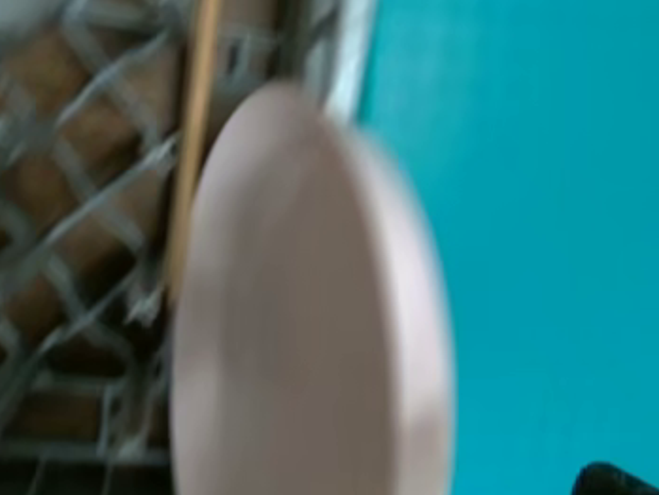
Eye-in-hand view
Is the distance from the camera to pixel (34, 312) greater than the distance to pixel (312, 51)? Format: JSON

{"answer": true}

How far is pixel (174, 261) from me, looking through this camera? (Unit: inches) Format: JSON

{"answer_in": 10.6}

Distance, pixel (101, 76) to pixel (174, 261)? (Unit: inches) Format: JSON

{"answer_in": 3.4}

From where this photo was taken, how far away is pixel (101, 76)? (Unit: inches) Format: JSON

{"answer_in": 10.3}

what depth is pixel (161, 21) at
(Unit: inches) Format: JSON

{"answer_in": 10.4}

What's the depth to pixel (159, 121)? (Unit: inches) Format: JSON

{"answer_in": 10.9}

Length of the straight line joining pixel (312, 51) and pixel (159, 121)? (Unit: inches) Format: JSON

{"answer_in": 3.6}

